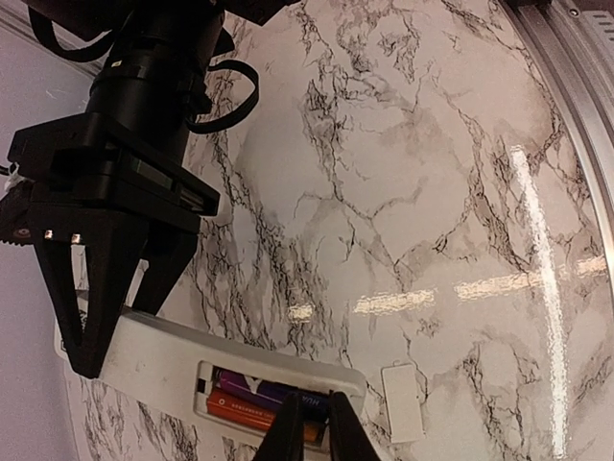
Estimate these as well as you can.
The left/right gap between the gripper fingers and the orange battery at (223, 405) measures 0.035m left.
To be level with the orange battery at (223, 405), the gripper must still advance 0.008m.
